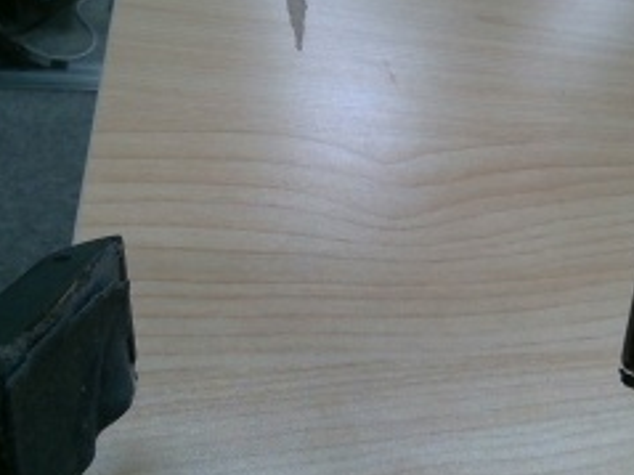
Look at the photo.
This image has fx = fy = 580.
Which is farther from the spot the photo was taken from, the spot at (431, 123) or the spot at (205, 152)?
(a) the spot at (205, 152) (b) the spot at (431, 123)
b

which of the spot at (282, 213) and the spot at (301, 444) does the camera see from farther away
(a) the spot at (301, 444) (b) the spot at (282, 213)
b

Which object has the greater depth, the spot at (35, 168) or the spot at (614, 86)?
(a) the spot at (35, 168) (b) the spot at (614, 86)
a

What's the distance from my viewpoint to the spot at (518, 72)?
(a) 453 mm (b) 244 mm
b

How far apart are the spot at (614, 86) and the spot at (518, 72) in real space, point to point?
(a) 45 mm (b) 17 mm (c) 28 mm
a

